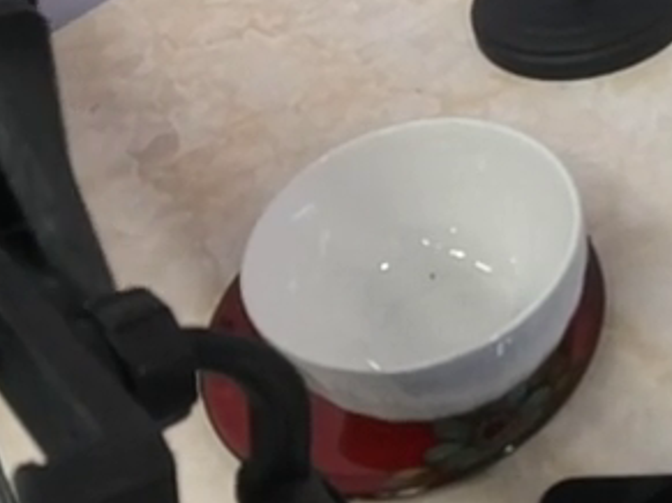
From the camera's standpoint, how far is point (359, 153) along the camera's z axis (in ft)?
1.435

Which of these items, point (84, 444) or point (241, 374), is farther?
point (241, 374)

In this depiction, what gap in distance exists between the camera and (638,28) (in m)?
0.527

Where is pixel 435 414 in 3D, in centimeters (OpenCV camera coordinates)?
(3.2, 5.2, 37.9)

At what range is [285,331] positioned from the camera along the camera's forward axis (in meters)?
0.403

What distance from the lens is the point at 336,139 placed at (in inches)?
22.24

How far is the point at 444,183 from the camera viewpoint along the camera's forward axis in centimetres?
43.6

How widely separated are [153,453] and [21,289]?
0.048 m

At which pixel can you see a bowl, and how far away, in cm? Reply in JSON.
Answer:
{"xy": [421, 271], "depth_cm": 44.6}

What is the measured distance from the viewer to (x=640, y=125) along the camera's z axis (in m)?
0.502

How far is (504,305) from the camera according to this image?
43.0cm

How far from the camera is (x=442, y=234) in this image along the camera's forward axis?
0.444 meters

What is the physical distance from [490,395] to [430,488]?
40 millimetres

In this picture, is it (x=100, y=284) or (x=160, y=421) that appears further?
(x=100, y=284)

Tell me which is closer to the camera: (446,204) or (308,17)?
(446,204)

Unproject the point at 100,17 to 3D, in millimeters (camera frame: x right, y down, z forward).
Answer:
(-149, -150, 732)

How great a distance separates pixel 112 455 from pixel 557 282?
220 millimetres

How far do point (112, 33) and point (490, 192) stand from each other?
1.188 ft
